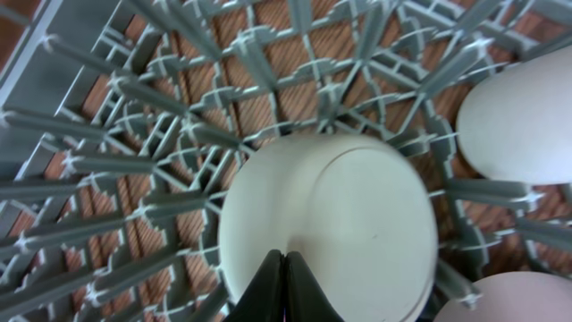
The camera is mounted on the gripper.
From the lens, the point at 279,165 is about 13 cm away.
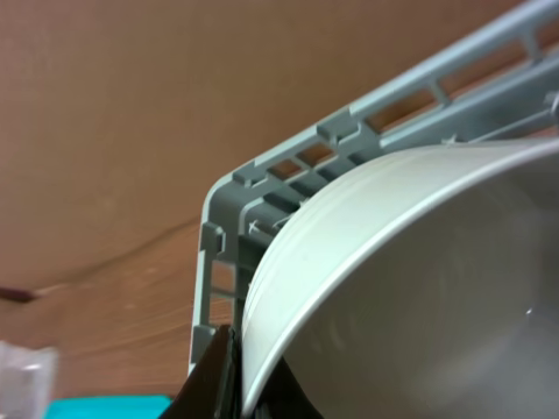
From the lens, the point at 526,283 is about 13 cm away.
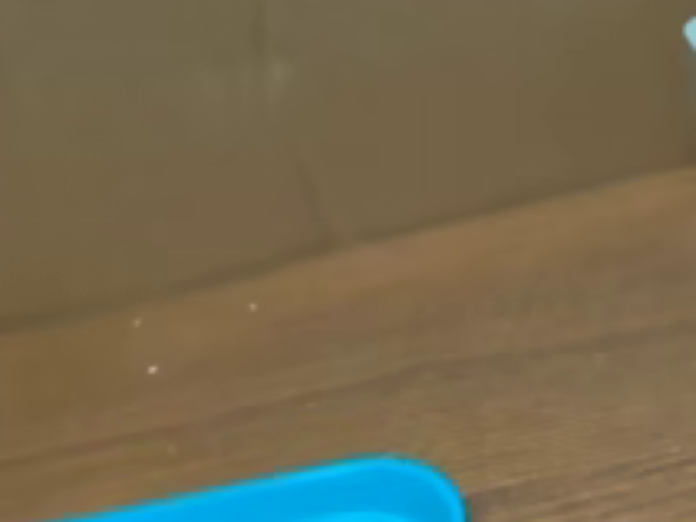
From the lens, the point at 460,464 is about 43 cm away.
